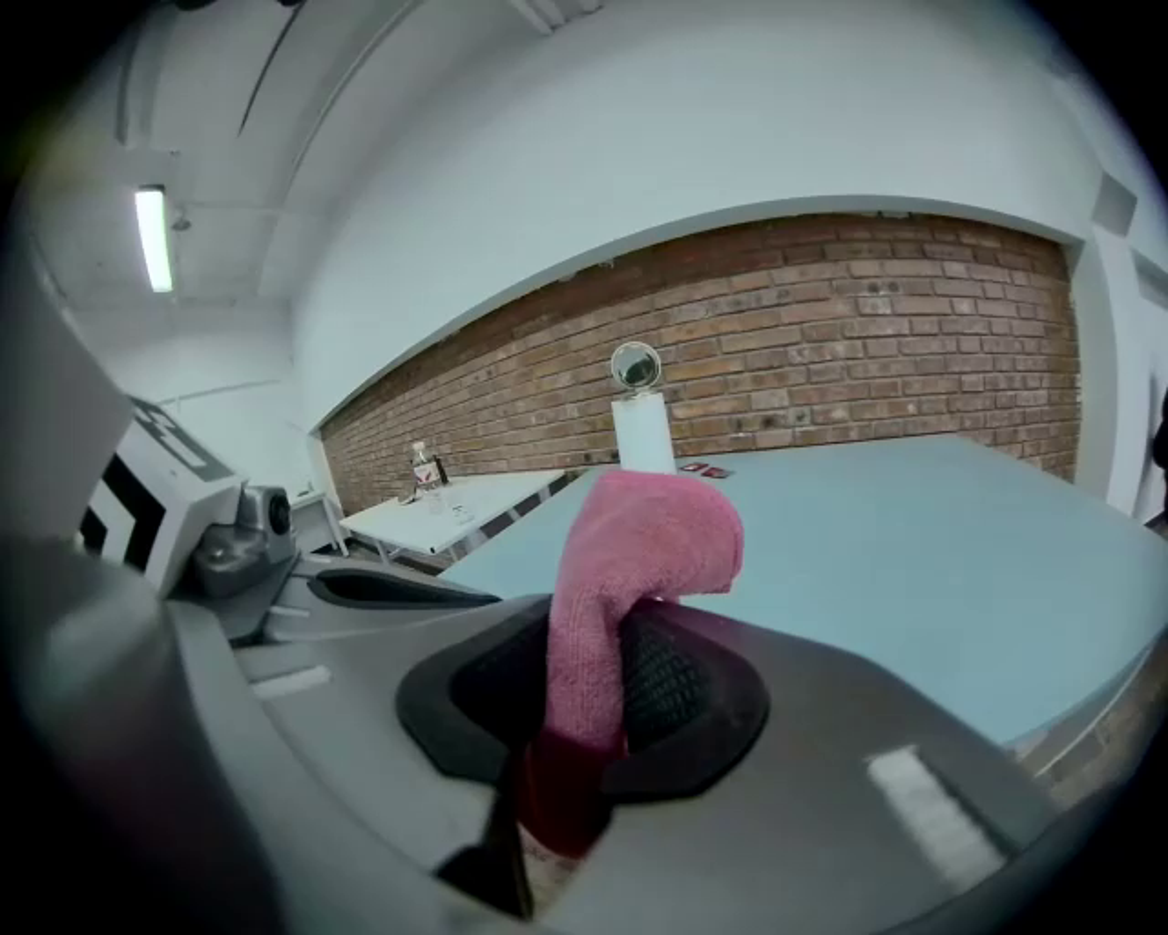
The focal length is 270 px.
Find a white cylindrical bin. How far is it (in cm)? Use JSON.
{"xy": [643, 420], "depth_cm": 62.2}
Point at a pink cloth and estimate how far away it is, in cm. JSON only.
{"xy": [646, 534], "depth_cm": 9.4}
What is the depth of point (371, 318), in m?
1.223
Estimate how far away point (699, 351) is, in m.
0.751
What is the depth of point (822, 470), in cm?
49.6
